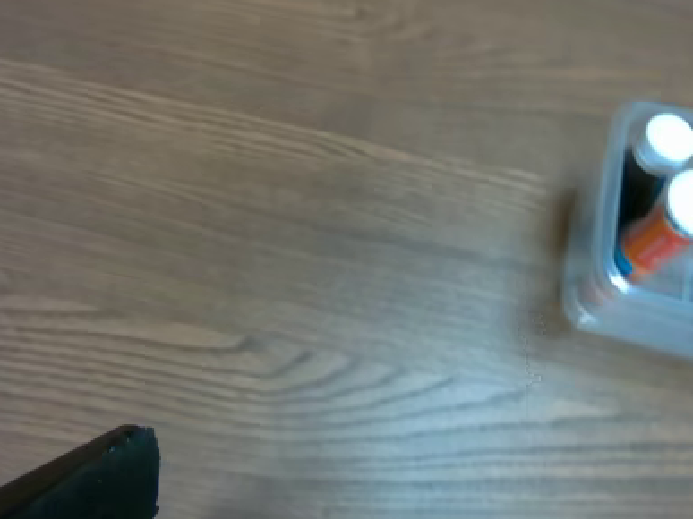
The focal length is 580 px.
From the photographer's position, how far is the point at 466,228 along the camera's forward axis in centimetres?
41.2

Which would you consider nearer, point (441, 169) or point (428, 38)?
point (441, 169)

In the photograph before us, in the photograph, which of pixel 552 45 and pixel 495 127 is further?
pixel 552 45

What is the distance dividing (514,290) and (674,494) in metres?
0.167

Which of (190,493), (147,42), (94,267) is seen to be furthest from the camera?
(147,42)

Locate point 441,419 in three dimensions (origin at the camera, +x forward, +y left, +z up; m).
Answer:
(0.365, -0.061, -0.102)

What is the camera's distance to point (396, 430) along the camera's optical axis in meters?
0.363

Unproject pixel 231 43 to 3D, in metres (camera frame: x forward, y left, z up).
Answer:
(0.466, 0.087, 0.167)

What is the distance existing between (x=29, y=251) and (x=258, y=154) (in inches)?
6.22

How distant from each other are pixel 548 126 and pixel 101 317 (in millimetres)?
347

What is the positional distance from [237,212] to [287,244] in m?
0.042

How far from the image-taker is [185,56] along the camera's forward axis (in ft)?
1.512

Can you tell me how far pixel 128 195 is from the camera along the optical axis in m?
0.419

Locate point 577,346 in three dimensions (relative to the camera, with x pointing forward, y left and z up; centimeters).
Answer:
(38.1, -15.8, -6.0)

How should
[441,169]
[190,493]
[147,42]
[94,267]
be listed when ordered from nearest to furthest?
1. [190,493]
2. [94,267]
3. [441,169]
4. [147,42]

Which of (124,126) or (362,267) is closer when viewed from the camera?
(362,267)

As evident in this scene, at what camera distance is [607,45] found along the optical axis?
0.473 metres

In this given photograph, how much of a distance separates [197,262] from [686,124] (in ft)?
1.037

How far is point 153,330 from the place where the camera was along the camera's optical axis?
38.6 centimetres

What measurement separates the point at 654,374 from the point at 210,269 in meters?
0.309

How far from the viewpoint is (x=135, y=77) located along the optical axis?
45.4cm

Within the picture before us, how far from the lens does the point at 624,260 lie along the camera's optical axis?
33.6 centimetres

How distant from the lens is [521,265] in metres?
0.402
